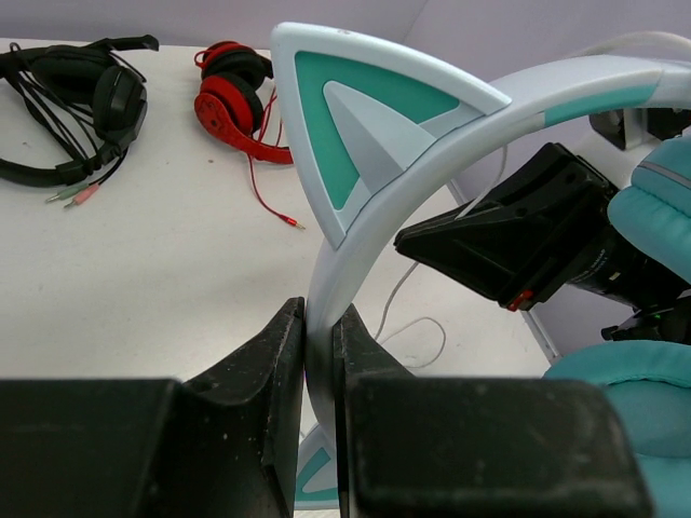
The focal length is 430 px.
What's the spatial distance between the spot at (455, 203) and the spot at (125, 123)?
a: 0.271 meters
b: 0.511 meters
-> b
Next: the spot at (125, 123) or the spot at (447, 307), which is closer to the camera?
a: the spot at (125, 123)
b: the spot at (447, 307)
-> a
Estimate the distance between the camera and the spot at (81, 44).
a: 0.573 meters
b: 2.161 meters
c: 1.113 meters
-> a
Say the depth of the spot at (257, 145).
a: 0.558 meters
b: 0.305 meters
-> a
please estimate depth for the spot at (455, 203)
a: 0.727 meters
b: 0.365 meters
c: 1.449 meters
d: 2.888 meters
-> a
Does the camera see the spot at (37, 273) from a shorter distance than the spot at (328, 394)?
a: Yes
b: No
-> b
